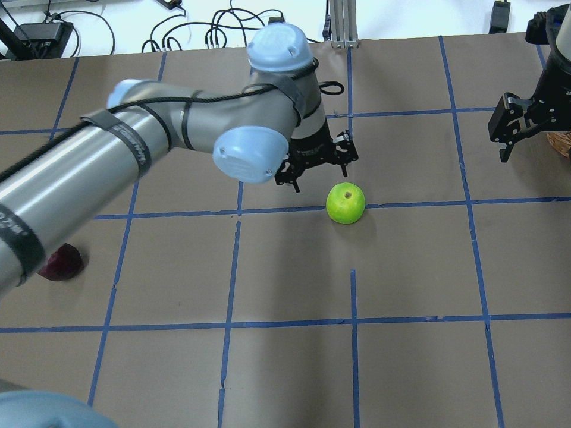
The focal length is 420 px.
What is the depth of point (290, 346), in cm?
77.2
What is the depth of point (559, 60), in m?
0.43
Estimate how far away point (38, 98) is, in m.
1.06
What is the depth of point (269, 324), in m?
0.79
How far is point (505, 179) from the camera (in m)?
0.89
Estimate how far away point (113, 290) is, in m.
0.84
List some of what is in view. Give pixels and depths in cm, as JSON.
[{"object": "aluminium frame post", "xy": [342, 13], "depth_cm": 97.1}]
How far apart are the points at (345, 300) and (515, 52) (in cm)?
74.7
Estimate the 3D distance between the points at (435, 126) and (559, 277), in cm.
41.4
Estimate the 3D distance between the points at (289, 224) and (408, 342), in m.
0.33
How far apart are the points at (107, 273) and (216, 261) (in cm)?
22.8
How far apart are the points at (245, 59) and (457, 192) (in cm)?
64.3
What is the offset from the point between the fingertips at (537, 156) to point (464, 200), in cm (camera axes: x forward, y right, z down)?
30.3, -1.0, 5.0
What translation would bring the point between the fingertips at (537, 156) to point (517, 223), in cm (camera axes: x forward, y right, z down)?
27.8, 9.0, 9.9
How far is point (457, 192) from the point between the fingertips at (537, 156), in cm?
31.5
